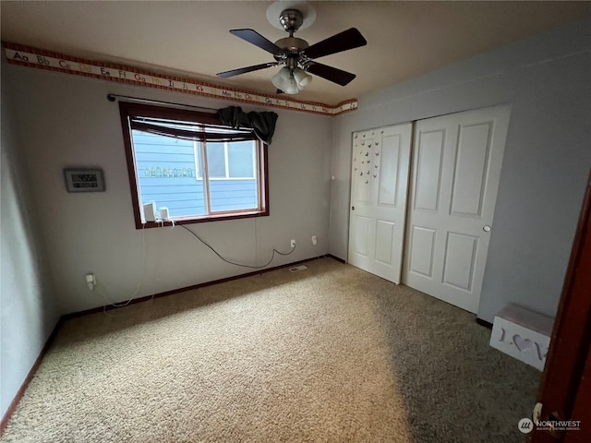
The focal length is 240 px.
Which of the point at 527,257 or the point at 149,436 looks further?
the point at 527,257

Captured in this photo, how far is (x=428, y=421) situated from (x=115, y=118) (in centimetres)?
331

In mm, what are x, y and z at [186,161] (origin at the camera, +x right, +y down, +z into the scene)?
(-1239, -680, 2764)

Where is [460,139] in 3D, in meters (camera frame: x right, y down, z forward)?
(1.54, -0.76, 2.26)

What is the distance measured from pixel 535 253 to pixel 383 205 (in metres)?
1.45

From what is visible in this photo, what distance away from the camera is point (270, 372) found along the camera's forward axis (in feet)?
5.53

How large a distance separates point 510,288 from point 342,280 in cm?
164

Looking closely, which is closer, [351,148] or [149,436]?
[149,436]

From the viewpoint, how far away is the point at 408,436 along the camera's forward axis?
1.28 meters

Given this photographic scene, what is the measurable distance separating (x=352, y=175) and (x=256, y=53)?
194cm

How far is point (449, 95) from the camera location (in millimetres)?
2270

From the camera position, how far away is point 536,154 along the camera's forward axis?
1.81m

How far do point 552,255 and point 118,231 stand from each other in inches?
146

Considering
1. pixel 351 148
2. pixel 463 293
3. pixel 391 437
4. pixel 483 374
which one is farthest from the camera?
pixel 351 148

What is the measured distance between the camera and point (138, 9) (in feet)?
4.83

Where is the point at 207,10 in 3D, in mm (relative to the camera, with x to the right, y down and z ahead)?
(-542, -1297, 1488)

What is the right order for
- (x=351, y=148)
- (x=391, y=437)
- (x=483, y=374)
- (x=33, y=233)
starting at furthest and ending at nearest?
1. (x=351, y=148)
2. (x=33, y=233)
3. (x=483, y=374)
4. (x=391, y=437)

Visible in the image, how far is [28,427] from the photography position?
1330mm

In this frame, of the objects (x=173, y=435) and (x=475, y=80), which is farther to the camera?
(x=475, y=80)

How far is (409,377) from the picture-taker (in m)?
1.63

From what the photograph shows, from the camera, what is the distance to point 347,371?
1.70 metres

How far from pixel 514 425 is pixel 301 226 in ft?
9.02

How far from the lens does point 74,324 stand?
2227 millimetres
